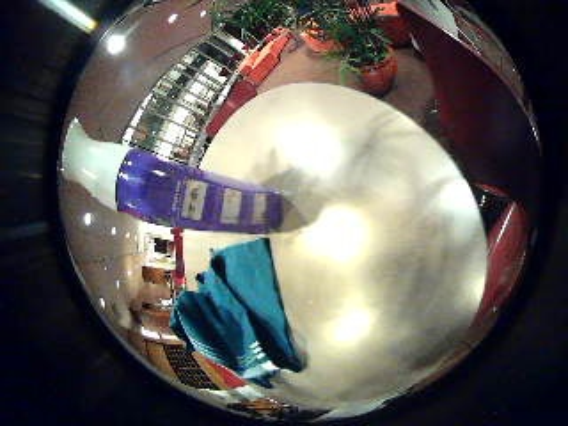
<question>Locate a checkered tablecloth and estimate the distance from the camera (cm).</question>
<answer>checkered tablecloth not visible</answer>
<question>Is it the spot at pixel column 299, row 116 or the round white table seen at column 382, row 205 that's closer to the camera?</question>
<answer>round white table seen at column 382, row 205</answer>
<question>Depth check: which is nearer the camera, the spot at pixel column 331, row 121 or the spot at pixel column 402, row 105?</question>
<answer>spot at pixel column 331, row 121</answer>
